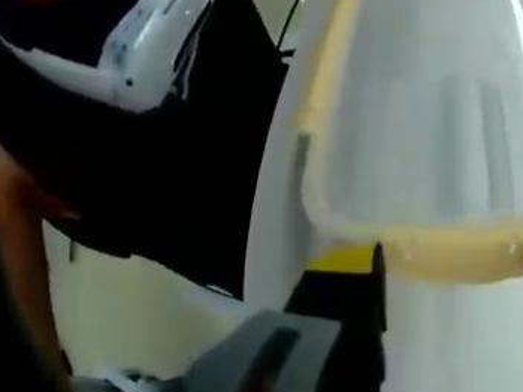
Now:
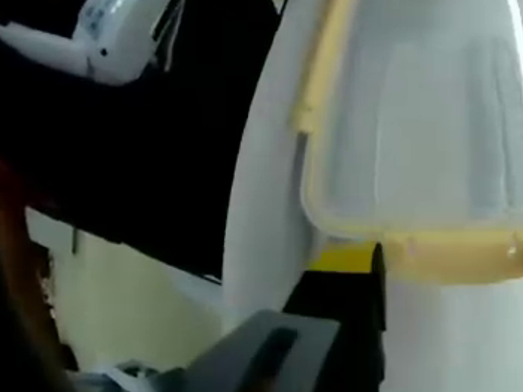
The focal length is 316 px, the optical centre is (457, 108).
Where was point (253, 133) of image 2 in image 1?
[270, 164]
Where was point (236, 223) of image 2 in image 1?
[258, 243]
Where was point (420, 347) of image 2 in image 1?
[419, 347]
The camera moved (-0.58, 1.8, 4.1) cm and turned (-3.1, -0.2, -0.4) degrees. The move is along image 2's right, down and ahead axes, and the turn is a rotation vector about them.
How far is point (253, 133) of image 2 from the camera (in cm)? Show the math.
In image 1: (270, 164)
Lens distortion: too large to triangulate
Depth by eye ≈ 24.3 cm
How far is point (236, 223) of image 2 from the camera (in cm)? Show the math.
In image 1: (258, 243)
Lens distortion: too large to triangulate
Depth by eye ≈ 20.3 cm
